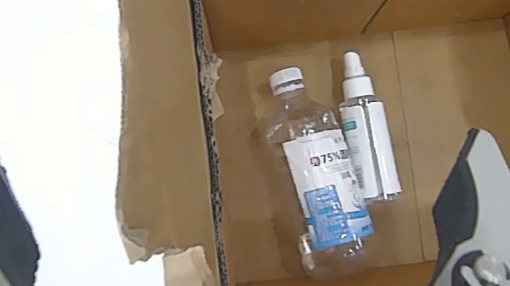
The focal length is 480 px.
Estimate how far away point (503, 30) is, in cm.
46.5
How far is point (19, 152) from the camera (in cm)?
47.3
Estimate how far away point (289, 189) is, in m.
0.452
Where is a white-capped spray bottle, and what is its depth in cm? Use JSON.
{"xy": [363, 111], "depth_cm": 42.5}
